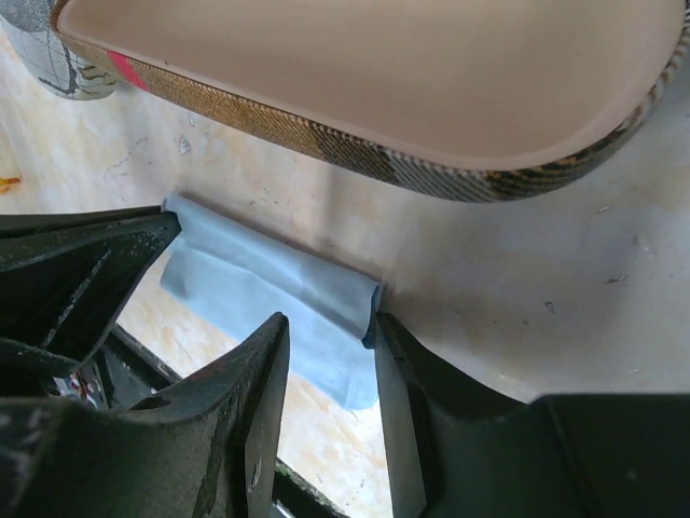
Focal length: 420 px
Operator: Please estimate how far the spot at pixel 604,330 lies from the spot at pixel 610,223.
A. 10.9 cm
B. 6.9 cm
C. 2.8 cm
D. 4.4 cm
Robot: C
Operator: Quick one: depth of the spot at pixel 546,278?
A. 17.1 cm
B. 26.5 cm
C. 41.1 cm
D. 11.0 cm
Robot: D
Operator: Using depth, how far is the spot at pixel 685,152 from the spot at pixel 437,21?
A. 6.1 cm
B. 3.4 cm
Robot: A
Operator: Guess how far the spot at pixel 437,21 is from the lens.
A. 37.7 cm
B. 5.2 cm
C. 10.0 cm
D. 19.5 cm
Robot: C
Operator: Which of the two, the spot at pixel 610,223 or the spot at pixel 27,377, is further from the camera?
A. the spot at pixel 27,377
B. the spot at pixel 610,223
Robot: A
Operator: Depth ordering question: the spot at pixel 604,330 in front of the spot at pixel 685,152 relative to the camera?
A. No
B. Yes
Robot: A
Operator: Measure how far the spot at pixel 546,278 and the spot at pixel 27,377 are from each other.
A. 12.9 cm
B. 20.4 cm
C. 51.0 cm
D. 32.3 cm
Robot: B
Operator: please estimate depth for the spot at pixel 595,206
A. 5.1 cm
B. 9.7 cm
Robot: B
